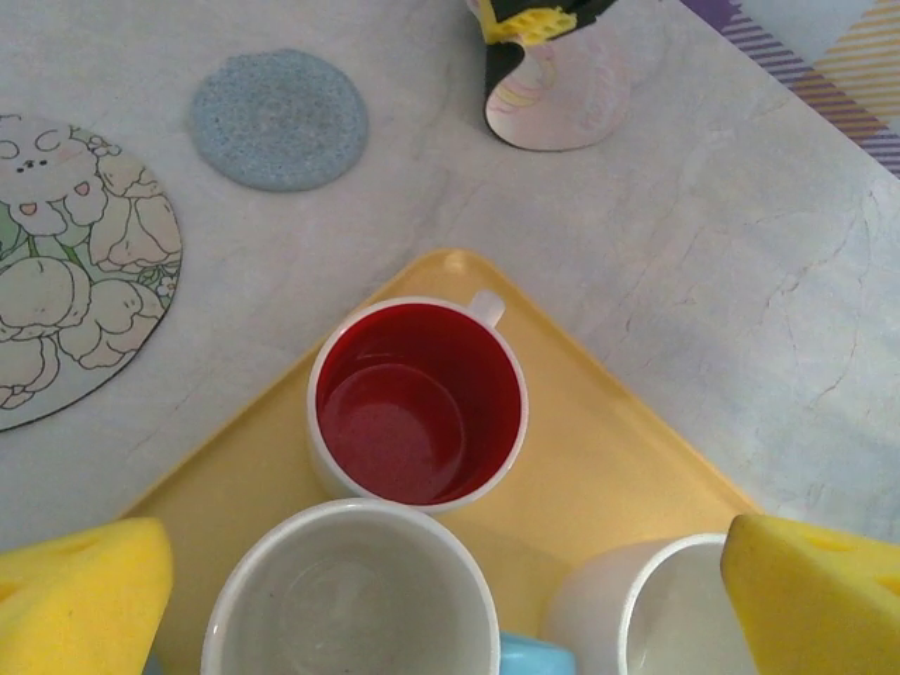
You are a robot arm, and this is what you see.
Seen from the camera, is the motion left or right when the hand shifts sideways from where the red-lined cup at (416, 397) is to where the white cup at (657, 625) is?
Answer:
right
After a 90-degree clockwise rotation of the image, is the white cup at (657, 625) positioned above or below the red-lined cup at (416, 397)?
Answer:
below
